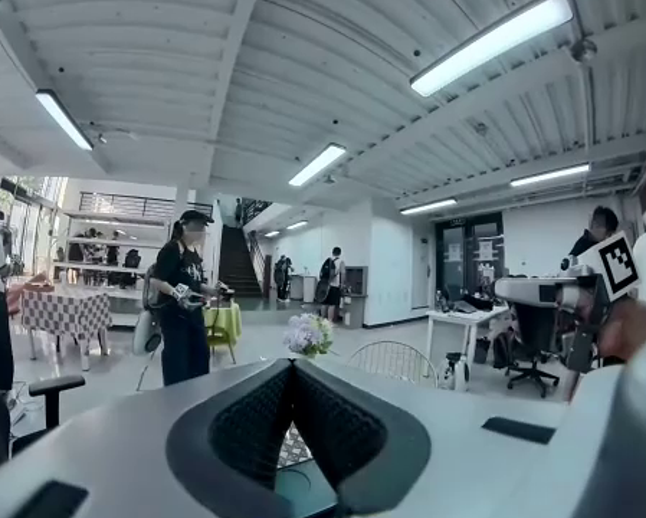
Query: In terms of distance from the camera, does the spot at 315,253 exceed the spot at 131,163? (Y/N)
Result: Y.
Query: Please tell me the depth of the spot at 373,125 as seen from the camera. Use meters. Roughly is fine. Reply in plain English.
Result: Maybe 2.3 metres.
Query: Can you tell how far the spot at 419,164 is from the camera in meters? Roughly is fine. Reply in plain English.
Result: It's about 3.2 metres away.
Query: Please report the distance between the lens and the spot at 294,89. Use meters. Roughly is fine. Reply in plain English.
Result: Somewhere near 1.7 metres.
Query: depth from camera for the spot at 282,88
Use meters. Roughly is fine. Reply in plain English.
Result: I'd say 1.7 metres.
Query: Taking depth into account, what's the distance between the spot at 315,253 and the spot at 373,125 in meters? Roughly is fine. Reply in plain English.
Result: 3.6 metres
